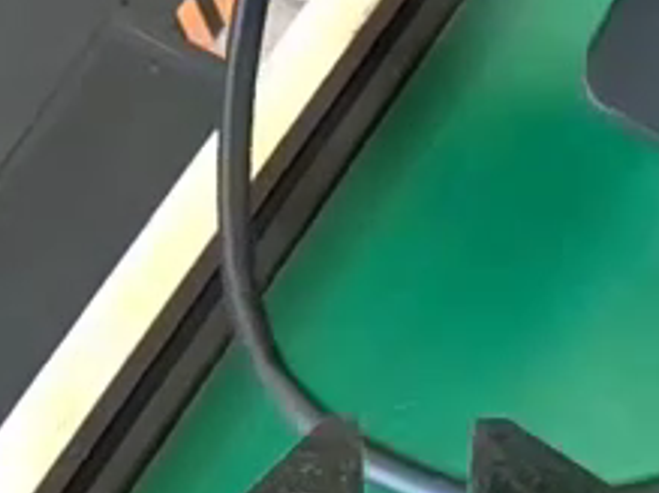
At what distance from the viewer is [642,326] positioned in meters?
0.303

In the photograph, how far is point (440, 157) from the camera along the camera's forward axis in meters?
0.317

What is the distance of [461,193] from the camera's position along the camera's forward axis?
12.34 inches

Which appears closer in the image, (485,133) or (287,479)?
(287,479)

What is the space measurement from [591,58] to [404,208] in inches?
4.84

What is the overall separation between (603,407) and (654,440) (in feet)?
0.059

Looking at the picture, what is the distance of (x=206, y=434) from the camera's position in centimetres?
28.6

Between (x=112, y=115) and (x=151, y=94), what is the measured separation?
31mm

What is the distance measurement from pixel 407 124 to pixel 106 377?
0.411 ft

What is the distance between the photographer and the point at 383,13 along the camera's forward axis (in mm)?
317

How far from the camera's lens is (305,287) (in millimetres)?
301

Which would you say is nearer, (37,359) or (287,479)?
(287,479)

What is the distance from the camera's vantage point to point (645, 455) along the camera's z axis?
291mm

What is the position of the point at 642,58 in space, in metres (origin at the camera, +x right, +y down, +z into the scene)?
(0.061, -0.037, 0.192)

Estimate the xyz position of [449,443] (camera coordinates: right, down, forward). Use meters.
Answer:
(0.036, 0.059, 0.289)

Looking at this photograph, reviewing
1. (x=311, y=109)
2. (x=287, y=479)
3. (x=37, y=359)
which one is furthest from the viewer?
(x=37, y=359)

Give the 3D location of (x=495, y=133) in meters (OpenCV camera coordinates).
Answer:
(0.054, -0.037, 0.320)

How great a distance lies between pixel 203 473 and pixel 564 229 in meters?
0.136

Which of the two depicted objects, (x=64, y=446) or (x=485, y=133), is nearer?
(x=64, y=446)

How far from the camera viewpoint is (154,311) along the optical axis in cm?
28.3

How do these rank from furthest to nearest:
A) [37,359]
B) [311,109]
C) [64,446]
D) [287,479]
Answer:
1. [37,359]
2. [311,109]
3. [64,446]
4. [287,479]

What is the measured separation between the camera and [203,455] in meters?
0.284

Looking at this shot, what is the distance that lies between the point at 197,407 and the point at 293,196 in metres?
0.069
